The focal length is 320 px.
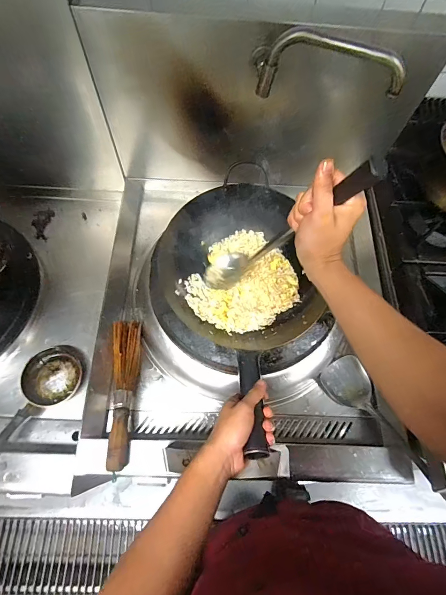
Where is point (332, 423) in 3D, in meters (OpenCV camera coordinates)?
(0.217, 0.250, 0.646)

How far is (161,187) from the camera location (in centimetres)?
84.3

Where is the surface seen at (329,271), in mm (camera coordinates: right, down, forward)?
(122, -30, 371)

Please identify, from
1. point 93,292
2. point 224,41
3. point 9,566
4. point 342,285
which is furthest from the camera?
point 9,566

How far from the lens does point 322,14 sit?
0.617m

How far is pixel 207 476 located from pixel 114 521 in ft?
3.508

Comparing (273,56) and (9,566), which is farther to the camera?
(9,566)

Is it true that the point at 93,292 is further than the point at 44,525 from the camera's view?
No

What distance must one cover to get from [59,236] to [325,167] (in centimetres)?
72.2

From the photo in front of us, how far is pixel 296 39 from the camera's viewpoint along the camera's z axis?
1.510ft

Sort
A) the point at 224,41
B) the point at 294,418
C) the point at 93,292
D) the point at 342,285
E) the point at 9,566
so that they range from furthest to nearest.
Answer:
the point at 9,566 → the point at 93,292 → the point at 294,418 → the point at 224,41 → the point at 342,285

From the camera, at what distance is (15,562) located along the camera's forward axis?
1.168 m

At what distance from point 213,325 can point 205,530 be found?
1.055 ft

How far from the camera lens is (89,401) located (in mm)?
616

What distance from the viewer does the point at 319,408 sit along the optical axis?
2.144ft

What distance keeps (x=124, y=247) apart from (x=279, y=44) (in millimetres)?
482

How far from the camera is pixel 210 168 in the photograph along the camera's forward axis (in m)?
0.749

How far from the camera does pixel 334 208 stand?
1.157ft

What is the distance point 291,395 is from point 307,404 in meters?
0.036

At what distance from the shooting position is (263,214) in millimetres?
695

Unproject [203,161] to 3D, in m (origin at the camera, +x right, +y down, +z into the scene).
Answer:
(-0.045, -0.311, 0.739)

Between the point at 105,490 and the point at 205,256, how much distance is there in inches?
40.44
